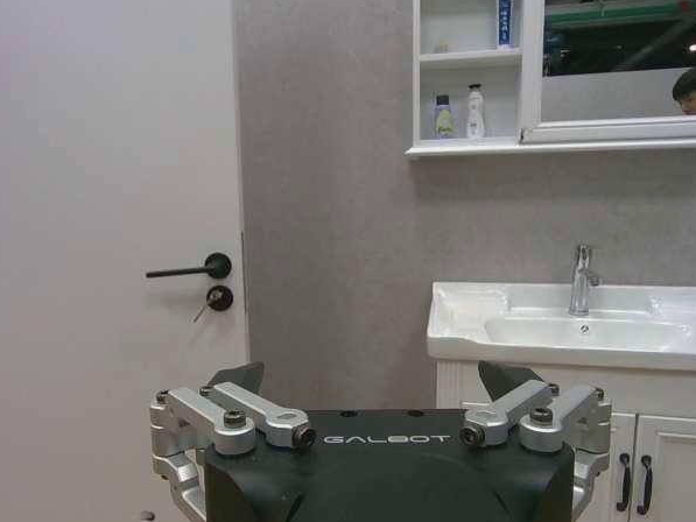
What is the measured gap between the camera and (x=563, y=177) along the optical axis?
126.0cm

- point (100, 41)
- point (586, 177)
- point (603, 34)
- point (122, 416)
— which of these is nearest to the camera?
point (100, 41)

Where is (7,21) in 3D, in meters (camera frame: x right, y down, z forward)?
(-0.631, -0.444, 0.847)

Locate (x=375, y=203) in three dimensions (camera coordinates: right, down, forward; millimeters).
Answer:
(82, -171, 1365)

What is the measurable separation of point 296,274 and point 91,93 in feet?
2.47

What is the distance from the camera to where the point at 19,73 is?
859 millimetres

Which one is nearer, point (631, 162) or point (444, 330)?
point (444, 330)

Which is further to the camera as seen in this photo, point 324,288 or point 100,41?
point 324,288

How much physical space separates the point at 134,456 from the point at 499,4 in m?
1.40

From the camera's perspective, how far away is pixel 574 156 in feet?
4.10

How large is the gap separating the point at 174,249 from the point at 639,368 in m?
0.92

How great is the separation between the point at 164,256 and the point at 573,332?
3.294 ft

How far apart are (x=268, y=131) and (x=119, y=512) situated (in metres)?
1.06

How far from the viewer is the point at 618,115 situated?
45.53 inches

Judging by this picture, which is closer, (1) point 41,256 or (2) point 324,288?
(1) point 41,256

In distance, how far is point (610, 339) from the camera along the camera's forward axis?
116.6cm

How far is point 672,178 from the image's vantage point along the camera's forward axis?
1.21 meters

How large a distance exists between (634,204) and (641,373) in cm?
57.5

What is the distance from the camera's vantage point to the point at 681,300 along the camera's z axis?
3.974 feet

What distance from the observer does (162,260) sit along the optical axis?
2.955 feet

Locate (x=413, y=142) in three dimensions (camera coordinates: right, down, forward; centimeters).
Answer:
(18.4, -33.4, 129.8)

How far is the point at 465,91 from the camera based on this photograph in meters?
1.28

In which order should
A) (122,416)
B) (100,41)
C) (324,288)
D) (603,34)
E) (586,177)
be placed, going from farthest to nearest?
(324,288)
(586,177)
(603,34)
(122,416)
(100,41)
